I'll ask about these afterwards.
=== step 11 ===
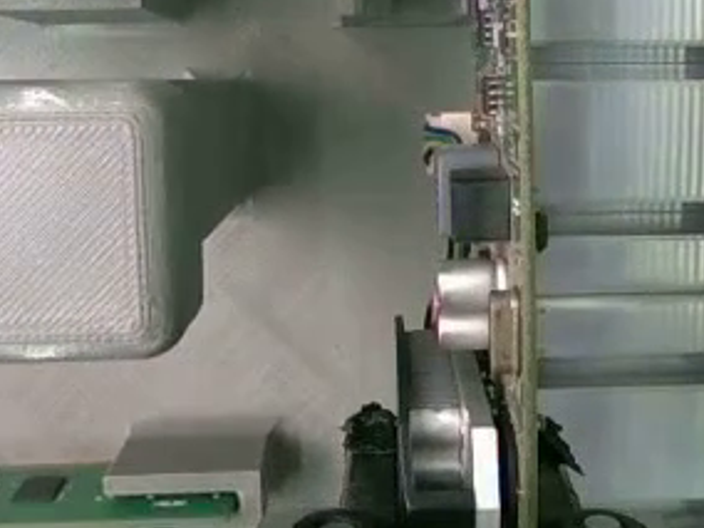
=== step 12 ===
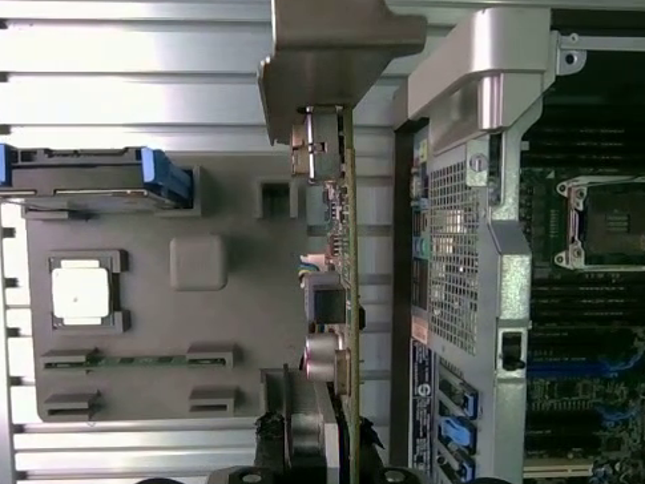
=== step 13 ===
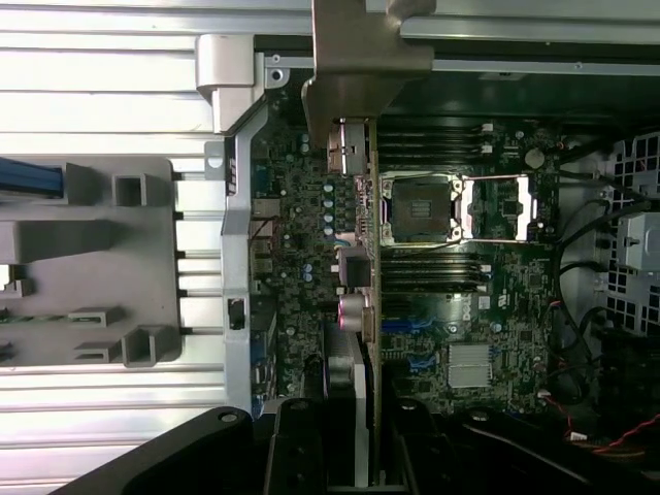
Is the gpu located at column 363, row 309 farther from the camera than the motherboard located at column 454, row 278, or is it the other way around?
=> the motherboard
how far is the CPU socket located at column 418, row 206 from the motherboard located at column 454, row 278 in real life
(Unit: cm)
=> 8.1 cm
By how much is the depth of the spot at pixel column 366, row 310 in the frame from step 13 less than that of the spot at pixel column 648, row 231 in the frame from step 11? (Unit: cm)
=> 11.7 cm
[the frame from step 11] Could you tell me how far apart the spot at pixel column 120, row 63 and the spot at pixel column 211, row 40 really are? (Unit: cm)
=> 2.3 cm
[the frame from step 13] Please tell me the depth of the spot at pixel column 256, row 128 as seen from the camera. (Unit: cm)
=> 25.8 cm
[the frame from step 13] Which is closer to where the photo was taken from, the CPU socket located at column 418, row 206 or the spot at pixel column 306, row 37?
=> the spot at pixel column 306, row 37
